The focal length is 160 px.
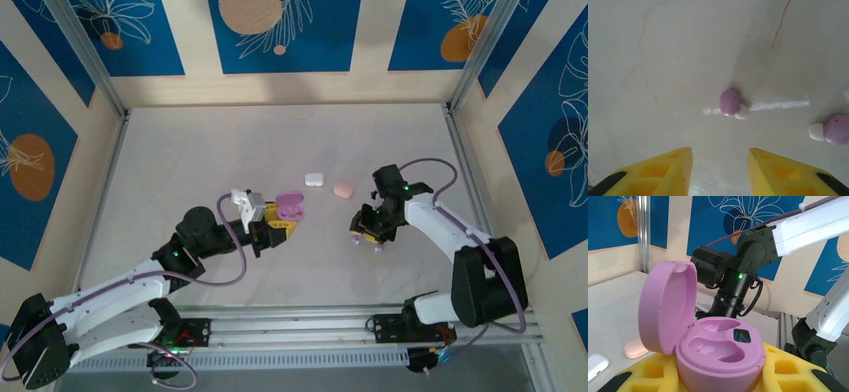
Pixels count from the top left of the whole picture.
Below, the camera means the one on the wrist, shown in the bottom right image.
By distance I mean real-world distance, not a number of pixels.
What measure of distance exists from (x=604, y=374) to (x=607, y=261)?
0.507 m

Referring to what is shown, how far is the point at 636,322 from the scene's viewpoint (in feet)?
1.584

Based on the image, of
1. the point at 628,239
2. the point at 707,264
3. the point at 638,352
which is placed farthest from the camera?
the point at 628,239

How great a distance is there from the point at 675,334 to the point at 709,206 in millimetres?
684

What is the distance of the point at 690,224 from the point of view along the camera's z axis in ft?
2.312

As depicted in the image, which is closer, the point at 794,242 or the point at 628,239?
the point at 794,242

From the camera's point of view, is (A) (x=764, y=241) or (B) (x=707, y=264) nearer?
(A) (x=764, y=241)

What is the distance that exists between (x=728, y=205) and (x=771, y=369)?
67.9cm

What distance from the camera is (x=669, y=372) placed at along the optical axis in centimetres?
6.2

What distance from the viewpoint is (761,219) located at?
60.5cm

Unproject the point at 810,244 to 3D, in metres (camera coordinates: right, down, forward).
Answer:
(0.154, -0.083, 0.267)

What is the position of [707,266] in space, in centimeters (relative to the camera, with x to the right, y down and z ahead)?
(-2.1, -4.9, 29.4)

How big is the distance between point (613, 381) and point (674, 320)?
3.6 centimetres

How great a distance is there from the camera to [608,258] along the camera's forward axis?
2.193 ft

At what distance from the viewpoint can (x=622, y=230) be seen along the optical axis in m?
0.688

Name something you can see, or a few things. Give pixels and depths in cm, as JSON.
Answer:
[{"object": "peach case", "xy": [634, 349], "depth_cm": 37.1}]

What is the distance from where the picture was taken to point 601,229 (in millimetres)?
603

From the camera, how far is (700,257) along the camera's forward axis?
0.960 feet
